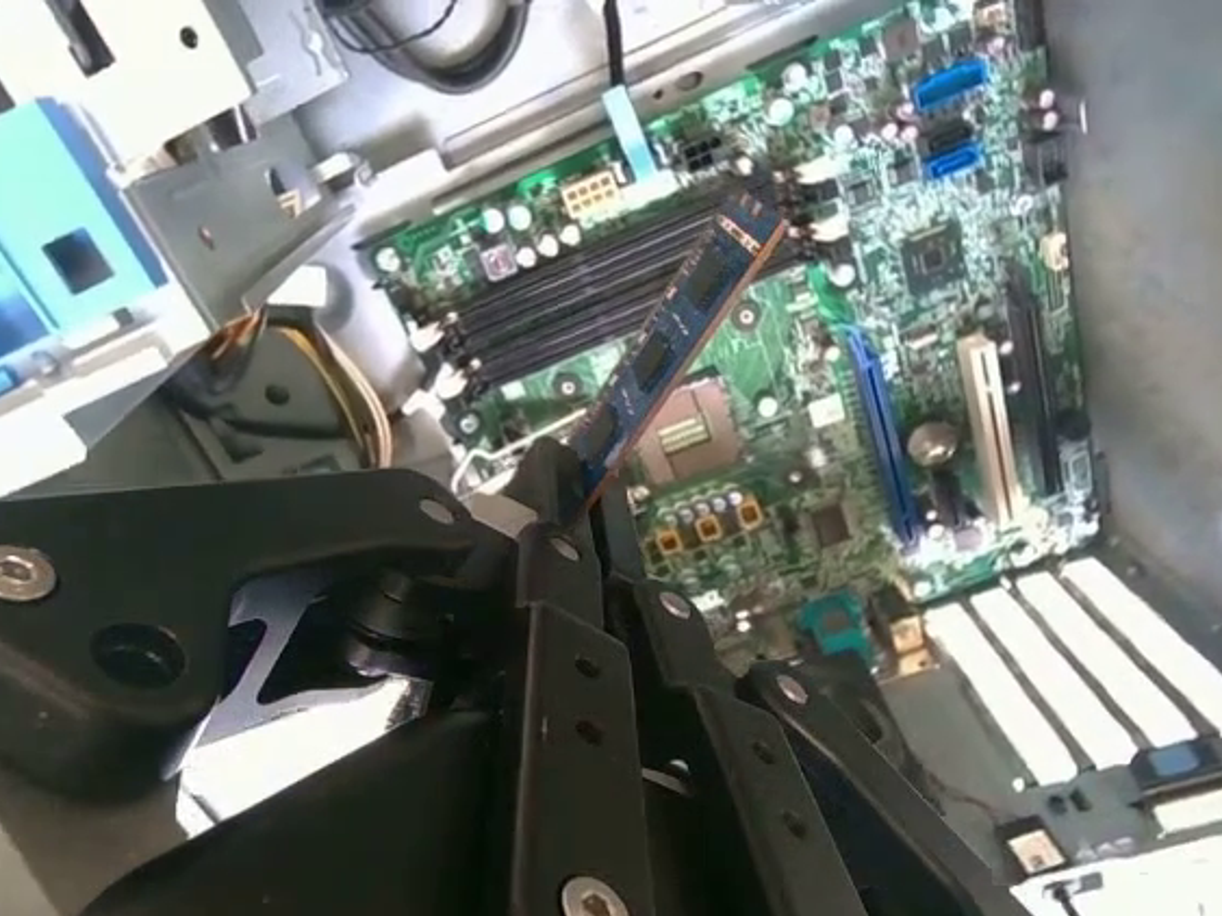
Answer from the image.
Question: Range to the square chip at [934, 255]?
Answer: About 32.0 cm

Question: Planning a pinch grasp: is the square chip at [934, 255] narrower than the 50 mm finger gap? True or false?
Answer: True

